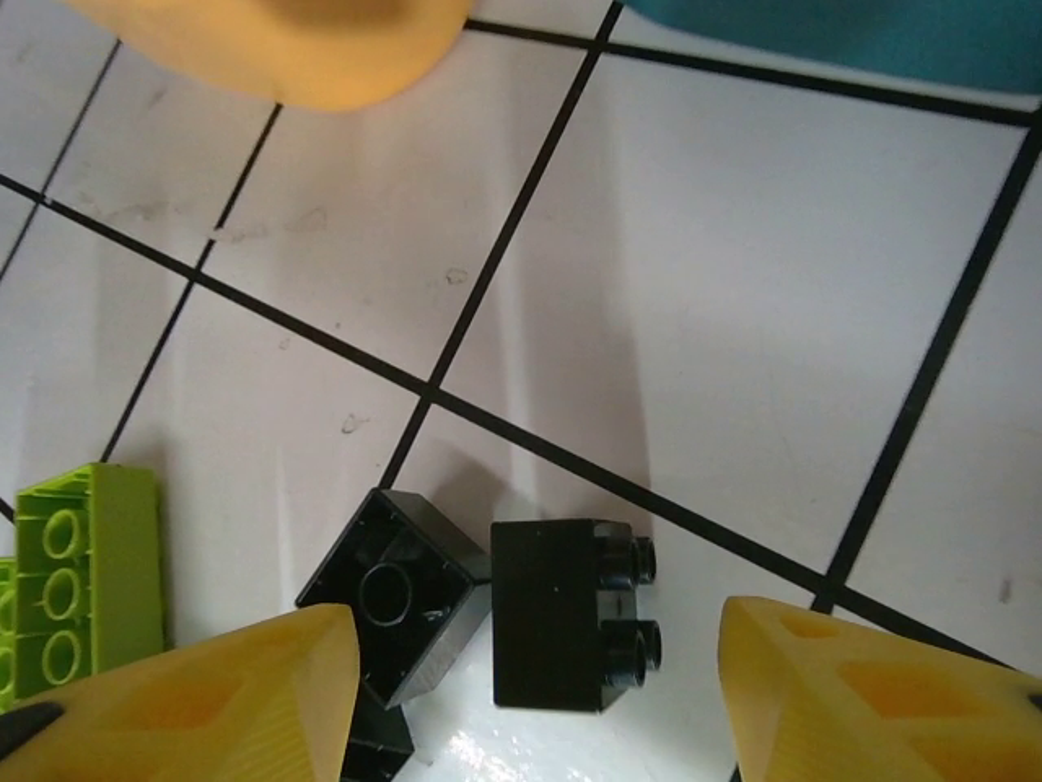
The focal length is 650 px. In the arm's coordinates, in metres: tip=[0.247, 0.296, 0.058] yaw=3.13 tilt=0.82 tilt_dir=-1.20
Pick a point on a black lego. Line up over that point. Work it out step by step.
Black lego: pixel (562, 616)
Spot straight below the gripper: (570, 627)
Gap right in the image ≈ -0.001 m
Gap up in the image ≈ 0.002 m
Image right, in the arm's axes = (cos(yaw), sin(yaw)) = (cos(3.13), sin(3.13)) = (-1.000, 0.012)
Image up, in the arm's axes = (-sin(yaw), cos(yaw)) = (-0.012, -1.000)
Move = gap right × image right + gap up × image up = -0.001 × (-1.000, 0.012) + 0.002 × (-0.012, -1.000) = (0.001, -0.002) m
Target = tip + move = (0.247, 0.296) + (0.001, -0.002) = (0.248, 0.294) m
Length of the move = √(0.001² + (-0.002)²) = 0.002 m
Already lined up (within 0.02 m)? 0.002 < 0.02, so yes
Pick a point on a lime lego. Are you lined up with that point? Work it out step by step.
Lime lego: pixel (82, 571)
Spot straight below the gripper: (570, 627)
Gap right in the image ≈ -0.141 m
Gap up in the image ≈ 0.012 m
Image right, in the arm's axes = (cos(yaw), sin(yaw)) = (cos(3.13), sin(3.13)) = (-1.000, 0.012)
Image up, in the arm's axes = (-sin(yaw), cos(yaw)) = (-0.012, -1.000)
Move = gap right × image right + gap up × image up = -0.141 × (-1.000, 0.012) + 0.012 × (-0.012, -1.000) = (0.141, -0.014) m
Target = tip + move = (0.247, 0.296) + (0.141, -0.014) = (0.388, 0.282) m
Length of the move = √(0.141² + (-0.014)²) = 0.142 m
Lined up (within 0.02 m)? 0.142 ≥ 0.02, so no
